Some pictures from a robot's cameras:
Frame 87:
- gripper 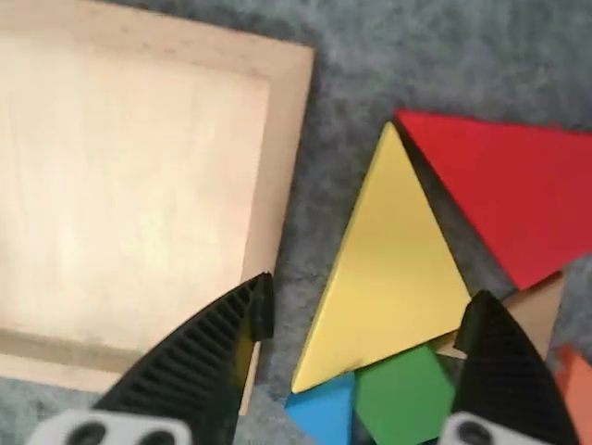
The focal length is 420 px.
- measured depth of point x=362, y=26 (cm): 11.4
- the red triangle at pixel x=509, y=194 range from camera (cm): 12.2
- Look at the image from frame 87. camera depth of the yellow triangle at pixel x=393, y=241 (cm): 12.9
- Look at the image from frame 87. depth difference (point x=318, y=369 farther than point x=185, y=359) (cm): 5.7
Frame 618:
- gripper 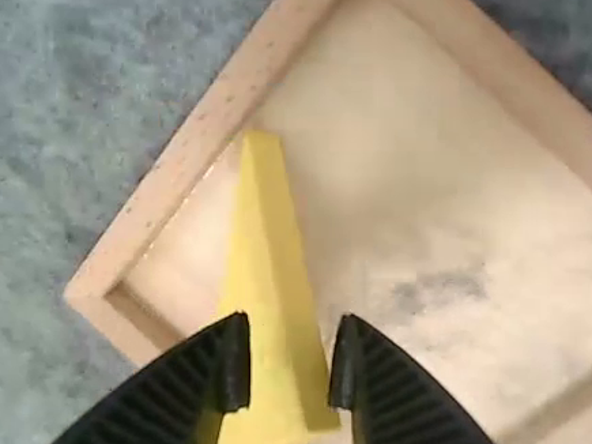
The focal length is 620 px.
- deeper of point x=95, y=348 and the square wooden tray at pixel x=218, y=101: point x=95, y=348
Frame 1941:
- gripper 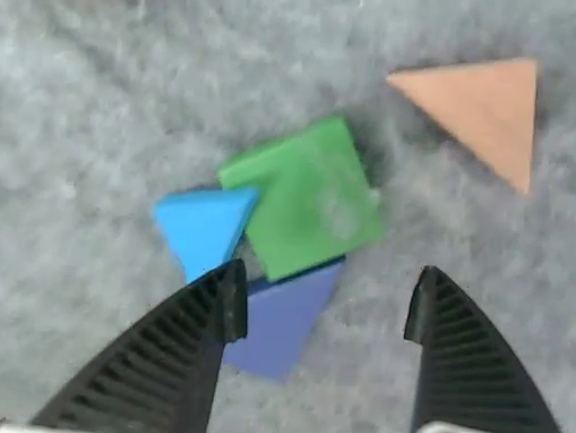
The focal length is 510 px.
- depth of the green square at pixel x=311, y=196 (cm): 13.8
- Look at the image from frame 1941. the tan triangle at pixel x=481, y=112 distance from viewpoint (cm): 12.9
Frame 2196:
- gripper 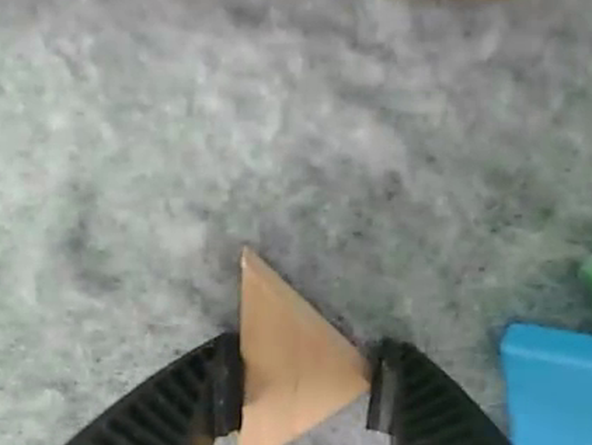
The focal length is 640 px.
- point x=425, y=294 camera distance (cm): 11.4
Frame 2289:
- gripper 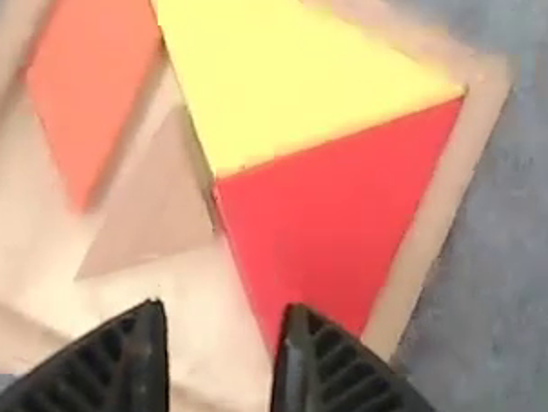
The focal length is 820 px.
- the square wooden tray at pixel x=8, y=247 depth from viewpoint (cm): 19.3
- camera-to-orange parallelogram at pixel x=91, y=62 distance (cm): 19.0
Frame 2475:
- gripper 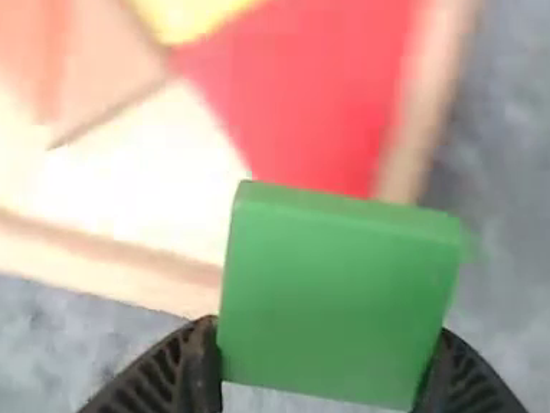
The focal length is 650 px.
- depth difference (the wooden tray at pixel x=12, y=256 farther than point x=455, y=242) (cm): 5.4
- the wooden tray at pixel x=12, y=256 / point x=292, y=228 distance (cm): 8.5
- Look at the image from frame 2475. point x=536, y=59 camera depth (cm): 15.1
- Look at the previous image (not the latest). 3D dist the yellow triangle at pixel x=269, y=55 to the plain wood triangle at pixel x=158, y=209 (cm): 4.6
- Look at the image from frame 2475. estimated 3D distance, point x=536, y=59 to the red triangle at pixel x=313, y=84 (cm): 5.2
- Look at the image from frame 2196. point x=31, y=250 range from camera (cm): 11.1
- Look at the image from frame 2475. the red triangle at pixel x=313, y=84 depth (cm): 14.5
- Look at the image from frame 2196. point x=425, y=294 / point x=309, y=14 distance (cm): 5.2
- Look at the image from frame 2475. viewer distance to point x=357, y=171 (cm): 14.9
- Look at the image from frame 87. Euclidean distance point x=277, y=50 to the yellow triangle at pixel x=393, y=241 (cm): 6.4
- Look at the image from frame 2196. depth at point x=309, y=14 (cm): 9.4
